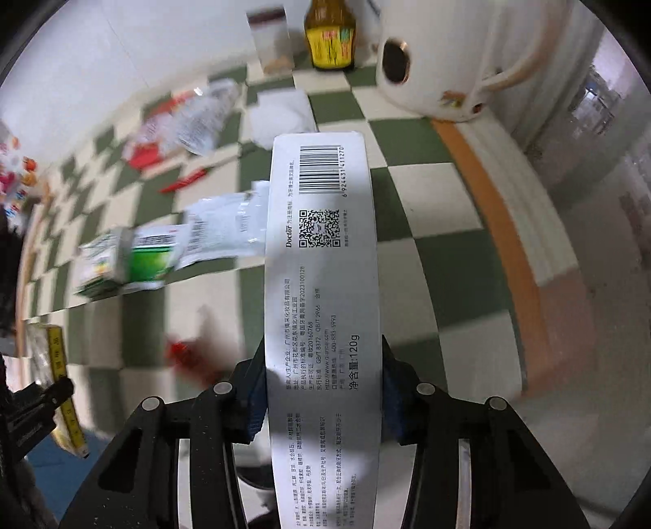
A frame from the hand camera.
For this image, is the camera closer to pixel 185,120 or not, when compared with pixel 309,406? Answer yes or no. No.
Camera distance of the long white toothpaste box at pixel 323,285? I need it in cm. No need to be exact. Estimated at 10 centimetres.
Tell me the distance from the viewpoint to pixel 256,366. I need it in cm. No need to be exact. Looks like 9 centimetres.
